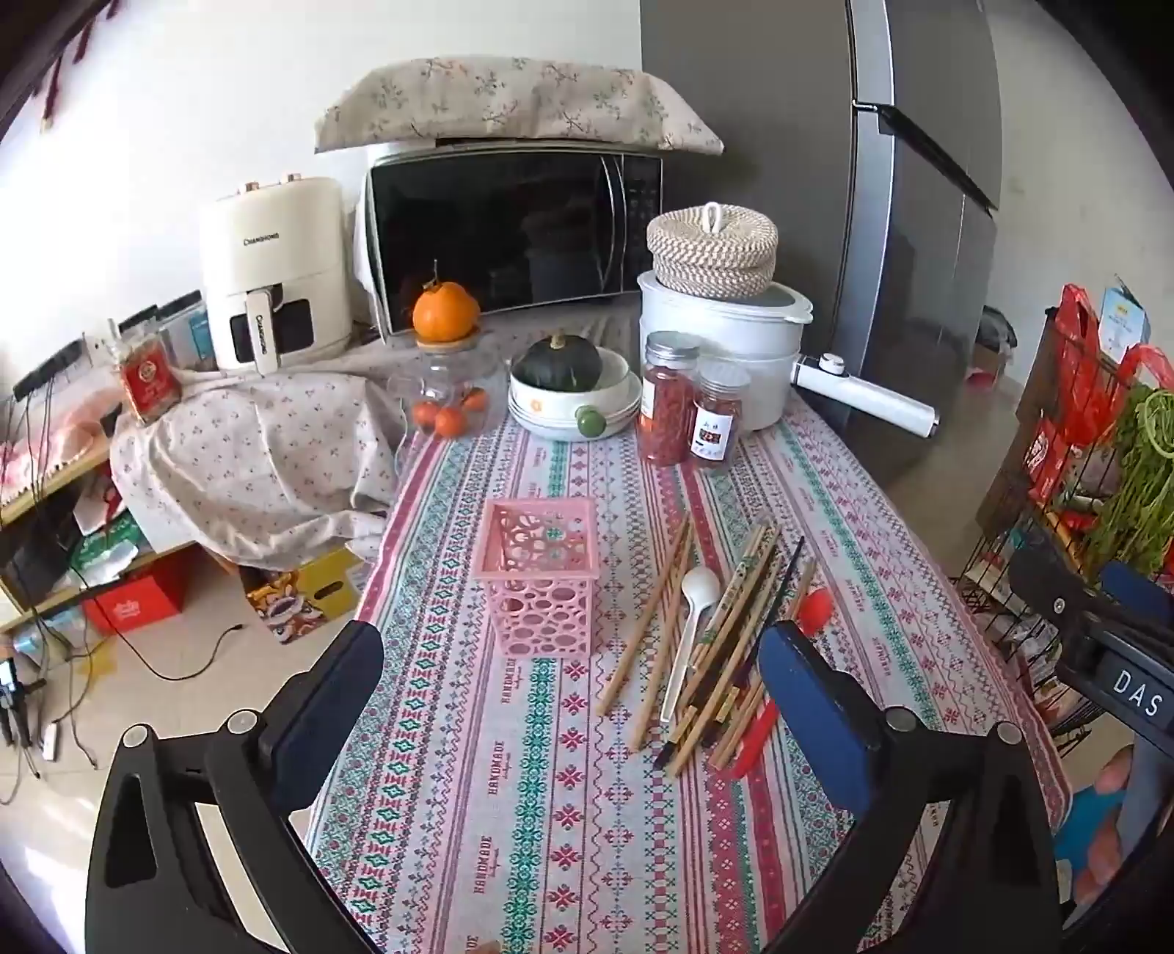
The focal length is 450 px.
Please tell me the depth of the green squash seen at column 564, row 362 as seen from the camera. Round it. Reply in plain English.
It's about 52 centimeters away.
Measure the width of the green squash seen at column 564, row 362 from the image. Round it. Reply in plain English.
That'd be about 11 centimeters.
which is deeper the red spoon seen at column 817, row 607 or the microwave
Reply in plain English.
The microwave is further away.
From the image, estimate how long the pink perforated basket really is. Round it. Reply in plain English.
Around 12 centimeters, longest side.
